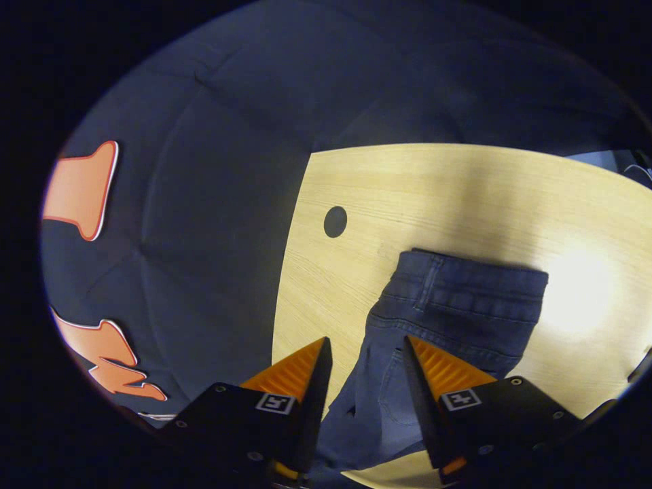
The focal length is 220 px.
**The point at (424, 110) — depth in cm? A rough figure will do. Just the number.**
43

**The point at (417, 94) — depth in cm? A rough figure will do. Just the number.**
38

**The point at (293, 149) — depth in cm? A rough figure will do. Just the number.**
42

